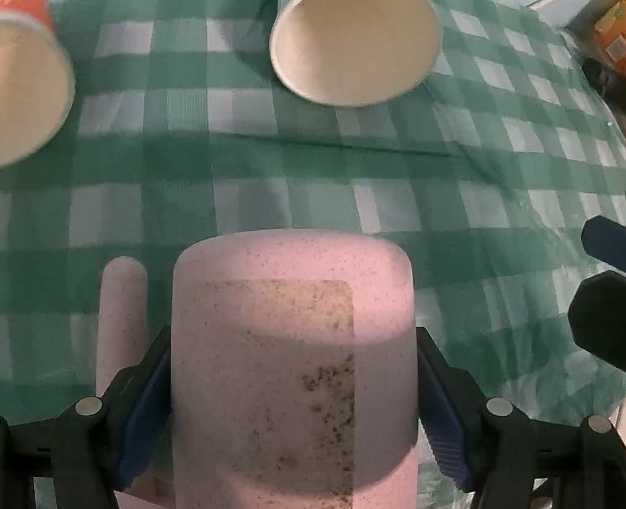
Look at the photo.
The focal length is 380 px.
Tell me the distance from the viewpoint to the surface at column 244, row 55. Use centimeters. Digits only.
19.1
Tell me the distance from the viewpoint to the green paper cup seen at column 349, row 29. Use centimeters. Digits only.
20.1
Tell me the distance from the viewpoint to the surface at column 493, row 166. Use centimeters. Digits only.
22.2
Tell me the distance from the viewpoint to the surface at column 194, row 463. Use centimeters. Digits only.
7.2
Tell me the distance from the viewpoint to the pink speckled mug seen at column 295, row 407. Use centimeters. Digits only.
7.0
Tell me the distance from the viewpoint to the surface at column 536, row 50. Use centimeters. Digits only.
28.9
